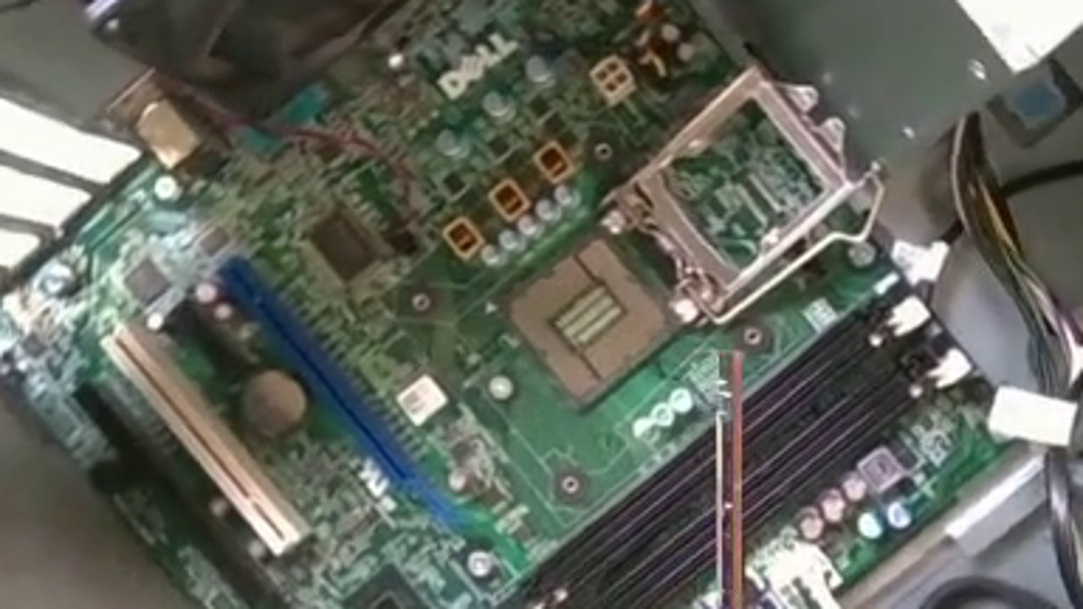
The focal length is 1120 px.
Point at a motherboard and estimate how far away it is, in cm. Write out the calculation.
Location: (379, 356)
Endpoints: (207, 606), (830, 126)
Size in the image = sqrt((830 - 207)^2 + (606 - 126)^2) = 786 px
Actual size: about 24.8 cm
Depth = focal length * actual size / size in the image = 1120 * 24.8 / 786 = 35.3 cm
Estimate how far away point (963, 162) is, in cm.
34.1
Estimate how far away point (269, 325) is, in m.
0.35
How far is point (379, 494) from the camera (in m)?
0.36
